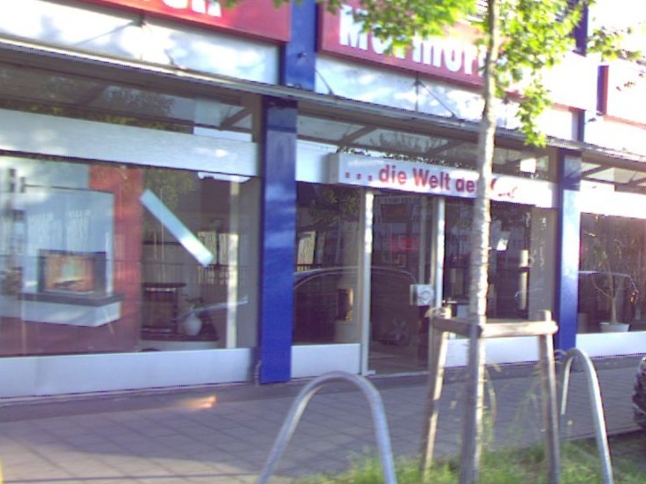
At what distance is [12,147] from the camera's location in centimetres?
813

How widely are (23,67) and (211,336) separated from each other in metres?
3.86

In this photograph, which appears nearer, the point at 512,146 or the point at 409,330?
the point at 512,146

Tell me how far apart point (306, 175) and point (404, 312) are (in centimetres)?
569

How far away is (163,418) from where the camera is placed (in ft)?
24.2

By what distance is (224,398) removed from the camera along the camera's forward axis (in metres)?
8.38

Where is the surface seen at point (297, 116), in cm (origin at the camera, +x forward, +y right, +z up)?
(990, -28, 134)

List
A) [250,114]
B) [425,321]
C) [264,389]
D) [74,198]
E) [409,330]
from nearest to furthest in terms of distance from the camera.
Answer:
[74,198] → [264,389] → [250,114] → [425,321] → [409,330]

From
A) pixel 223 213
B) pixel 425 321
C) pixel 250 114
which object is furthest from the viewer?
pixel 425 321

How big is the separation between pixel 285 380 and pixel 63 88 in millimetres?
3830

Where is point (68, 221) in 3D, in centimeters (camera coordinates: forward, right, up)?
(845, -240, 18)

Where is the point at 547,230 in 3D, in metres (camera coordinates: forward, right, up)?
(12.89, 3.34, 0.17)

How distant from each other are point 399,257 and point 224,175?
4.98 metres

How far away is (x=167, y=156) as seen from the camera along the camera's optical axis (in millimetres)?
8971

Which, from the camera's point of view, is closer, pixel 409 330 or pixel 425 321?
pixel 425 321

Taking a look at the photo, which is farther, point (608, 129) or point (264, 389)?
point (608, 129)

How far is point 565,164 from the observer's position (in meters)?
12.7

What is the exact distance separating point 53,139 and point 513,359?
6.90 metres

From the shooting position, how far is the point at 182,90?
32.0 feet

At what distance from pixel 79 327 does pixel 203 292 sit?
302cm

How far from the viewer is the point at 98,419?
726cm

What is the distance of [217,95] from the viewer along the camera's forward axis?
10.0 meters

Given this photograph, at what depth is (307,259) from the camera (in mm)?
18237
